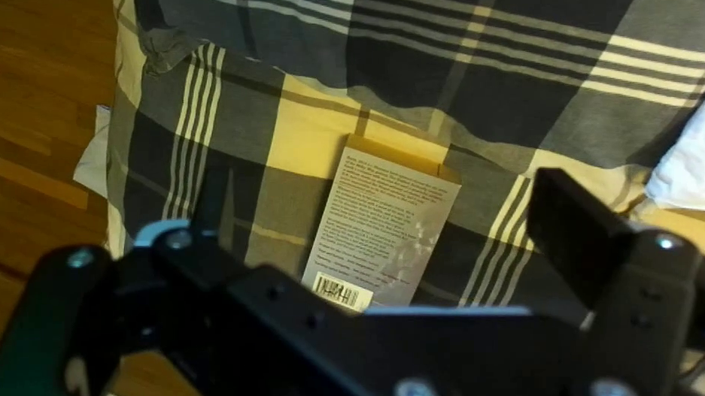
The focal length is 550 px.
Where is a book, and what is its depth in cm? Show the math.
Location: (394, 188)
Edge pixels: (322, 212), (433, 250)
Apparent size = √((433 - 322)² + (250 - 212)²) = 117 px
Actual size ≈ 10.6 cm
Distance = focal length × actual size / apparent size = 550 × 10.6 / 117 = 49.8 cm
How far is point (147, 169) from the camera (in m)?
0.60
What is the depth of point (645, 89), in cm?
33.9
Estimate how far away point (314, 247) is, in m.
0.54
